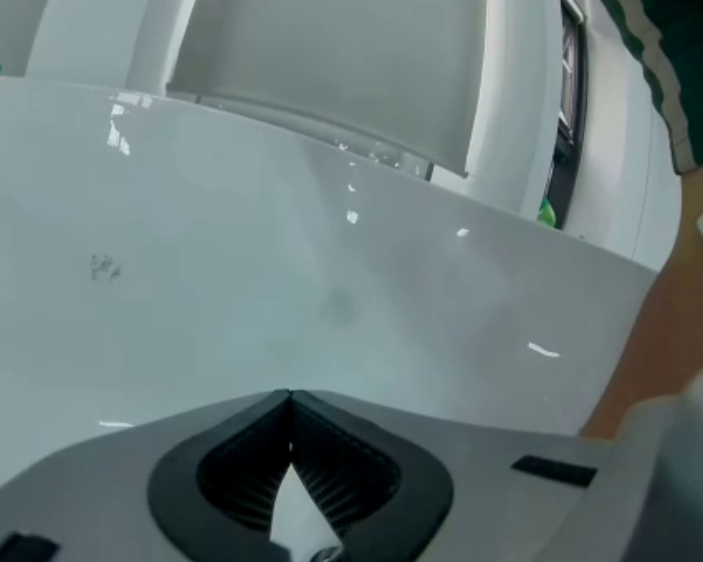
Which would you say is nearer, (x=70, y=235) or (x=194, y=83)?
(x=70, y=235)

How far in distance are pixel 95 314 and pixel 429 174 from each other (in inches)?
32.14

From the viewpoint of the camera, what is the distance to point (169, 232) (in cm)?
20.3

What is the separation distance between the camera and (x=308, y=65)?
40.5 cm

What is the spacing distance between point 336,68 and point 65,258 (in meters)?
0.580

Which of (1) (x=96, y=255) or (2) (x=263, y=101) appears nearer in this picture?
(1) (x=96, y=255)

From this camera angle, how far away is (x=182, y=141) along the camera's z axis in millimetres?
183

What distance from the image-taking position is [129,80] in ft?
0.631

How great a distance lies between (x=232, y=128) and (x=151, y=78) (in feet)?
0.904

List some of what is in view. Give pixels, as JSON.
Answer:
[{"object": "bathtub", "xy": [250, 164]}, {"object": "narrow dark strip", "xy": [564, 80]}]

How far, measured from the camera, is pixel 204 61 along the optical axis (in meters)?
0.322

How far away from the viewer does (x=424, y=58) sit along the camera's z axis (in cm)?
49.3

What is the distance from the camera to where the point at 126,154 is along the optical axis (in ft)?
0.541

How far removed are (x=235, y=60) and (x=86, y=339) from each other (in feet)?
1.773

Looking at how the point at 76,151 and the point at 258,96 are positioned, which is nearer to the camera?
the point at 76,151

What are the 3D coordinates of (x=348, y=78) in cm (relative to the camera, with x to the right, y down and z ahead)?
(1.5, -42.6, 44.5)

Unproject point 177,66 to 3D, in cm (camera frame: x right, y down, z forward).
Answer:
(-30.2, -41.6, 30.4)

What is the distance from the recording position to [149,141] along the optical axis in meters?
0.170
